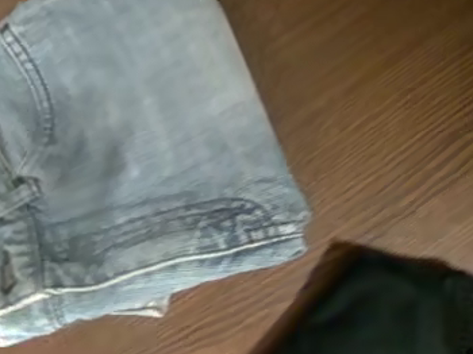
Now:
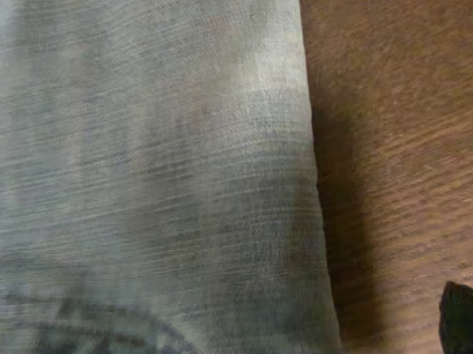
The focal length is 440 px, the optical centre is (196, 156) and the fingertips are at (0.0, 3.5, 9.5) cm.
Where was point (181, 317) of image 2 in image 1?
[239, 192]
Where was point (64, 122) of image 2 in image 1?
[156, 132]
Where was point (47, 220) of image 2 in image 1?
[160, 178]
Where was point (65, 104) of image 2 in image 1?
[154, 124]
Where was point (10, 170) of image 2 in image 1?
[133, 161]
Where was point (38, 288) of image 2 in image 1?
[169, 205]
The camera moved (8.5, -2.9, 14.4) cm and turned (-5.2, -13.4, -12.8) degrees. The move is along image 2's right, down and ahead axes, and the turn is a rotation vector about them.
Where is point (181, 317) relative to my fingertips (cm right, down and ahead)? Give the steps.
Same point in image 1: (239, 192)
Lens distortion: small
Without the rotation = (239, 192) rotated by (5.2, 13.4, 12.8) degrees = (341, 174)
Shift in x = 341 − 181 = 160 px
Pixels from centre = 341 − 196 = 145 px
Depth = (focal length × move right − pixels from centre × move ahead) / shift = (440 × 8.5 − 145 × 14.4) / 160 = (3740 − 2088) / 160 = 1652 / 160 = 10.3 cm
Right of the camera = (x − centre x) × depth / focal length = (181 − 196) × 10.3 / 440 = -0.4 cm
Down from the camera = (y − centre y) × depth / focal length = (317 − 156) × 10.3 / 440 = 3.8 cm
From the fingertips = (right, down, depth) − fingertips = (-0.4, 3.8, 10.3) − (0.0, 3.5, 9.5) = (-0.4, 0.3, 0.8) cm
Between the fingers? maybe
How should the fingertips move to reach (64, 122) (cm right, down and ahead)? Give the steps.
Same point in image 1: (156, 132)
Lens distortion: small
Without the rotation = (156, 132) rotated by (5.2, 13.4, 12.8) degrees = (270, 95)
Shift in x = 270 − 64 = 206 px
Pixels from centre = 270 − 196 = 74 px
Depth = (focal length × move right − pixels from centre × move ahead) / shift = (440 × 8.5 − 74 × 14.4) / 206 = (3740 − 1065.6) / 206 = 2674.4 / 206 = 13.0 cm
Right of the camera = (x − centre x) × depth / focal length = (64 − 196) × 13.0 / 440 = -3.9 cm
Down from the camera = (y − centre y) × depth / focal length = (122 − 156) × 13.0 / 440 = -1.0 cm
From the fingertips = (right, down, depth) − fingertips = (-3.9, -1.0, 13.0) − (0.0, 3.5, 9.5) = (-3.9, -4.5, 3.5) cm
Between the fingers? no
